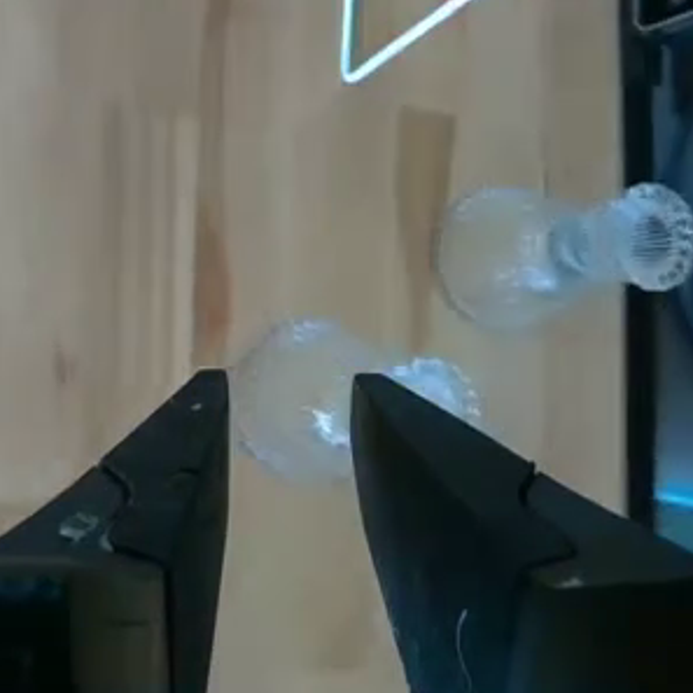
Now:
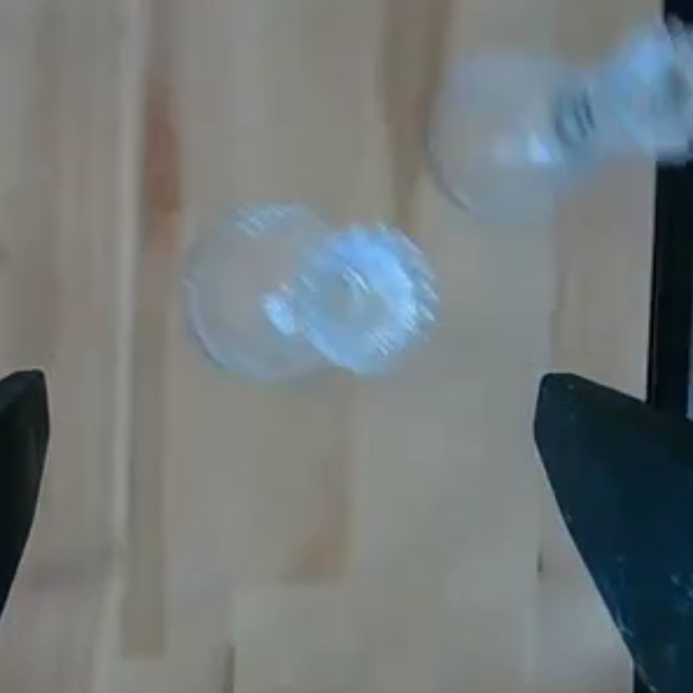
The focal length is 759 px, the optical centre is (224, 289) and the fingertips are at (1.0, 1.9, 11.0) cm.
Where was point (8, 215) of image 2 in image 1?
[76, 333]
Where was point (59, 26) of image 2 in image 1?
[122, 161]
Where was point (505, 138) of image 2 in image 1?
[505, 262]
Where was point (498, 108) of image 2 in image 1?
[499, 235]
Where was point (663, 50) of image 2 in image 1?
[649, 203]
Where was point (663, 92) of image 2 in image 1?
[645, 233]
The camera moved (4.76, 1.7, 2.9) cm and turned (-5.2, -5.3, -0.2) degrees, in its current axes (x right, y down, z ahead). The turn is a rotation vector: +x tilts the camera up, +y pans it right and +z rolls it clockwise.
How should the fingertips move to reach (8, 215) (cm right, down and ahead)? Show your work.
Same point in image 1: (76, 333)
Lens distortion: small
Corrected for the turn = (76, 333) rotated by (5.2, 5.3, 0.2) degrees = (148, 263)
Shift in x = 148 - 8 = 140 px
Pixels from centre = 148 - 224 = -76 px
Depth = (focal length · move right - pixels from centre · move ahead) / shift = (759 · 4.76 - (-76) · 2.9) / 140 = (3612.84 - (-220.4)) / 140 = 3833.24 / 140 = 27.4 cm
Right of the camera = (x - centre x) · depth / focal length = (8 - 224) · 27.4 / 759 = -7.8 cm
Down from the camera = (y - centre y) · depth / focal length = (215 - 289) · 27.4 / 759 = -2.7 cm
Offset = (right, down, depth) - fingertips = (-7.8, -2.7, 27.4) - (1.0, 1.9, 11.0) = (-8.8, -4.6, 16.4) cm
Would the fingertips close on that exact spot? no
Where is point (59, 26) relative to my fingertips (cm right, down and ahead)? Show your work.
Same point in image 1: (122, 161)
Lens distortion: small
Corrected for the turn = (122, 161) rotated by (5.2, 5.3, 0.2) degrees = (192, 90)
Shift in x = 192 - 59 = 133 px
Pixels from centre = 192 - 224 = -32 px
Depth = (focal length · move right - pixels from centre · move ahead) / shift = (759 · 4.76 - (-32) · 2.9) / 133 = (3612.84 - (-92.8)) / 133 = 3705.64 / 133 = 27.9 cm
Right of the camera = (x - centre x) · depth / focal length = (59 - 224) · 27.9 / 759 = -6.1 cm
Down from the camera = (y - centre y) · depth / focal length = (26 - 289) · 27.9 / 759 = -9.7 cm
Offset = (right, down, depth) - fingertips = (-6.1, -9.7, 27.9) - (1.0, 1.9, 11.0) = (-7.1, -11.6, 16.9) cm
Would the fingertips close on that exact spot? no
